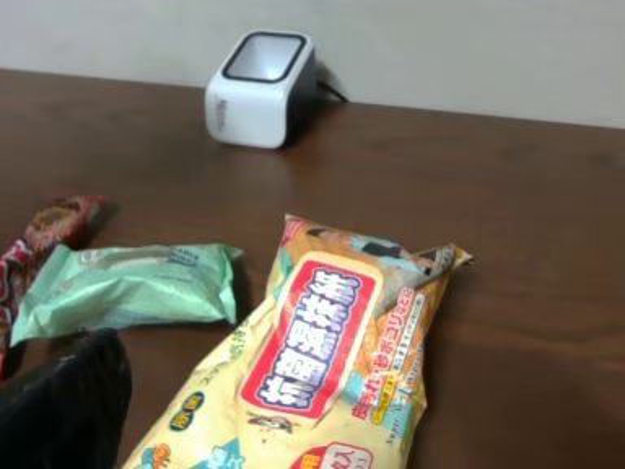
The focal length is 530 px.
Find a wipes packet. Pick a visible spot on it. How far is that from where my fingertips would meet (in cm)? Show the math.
Where the fingertips would meet: pixel (384, 367), depth ≈ 9.5 cm
Wipes packet: pixel (103, 289), depth ≈ 30.1 cm
Ahead = object depth - fingertip depth = 30.1 - 9.5 = 20.6 cm
Right of the fingertips ≈ -16.2 cm
Down from the fingertips ≈ 3.1 cm
Straight-line distance = √(ahead² + right² + down²) = √(20.6² + (-16.2)² + 3.1²) = 26.4 cm
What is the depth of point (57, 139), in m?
0.54
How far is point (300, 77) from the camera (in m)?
0.52
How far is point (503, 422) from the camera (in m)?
0.27
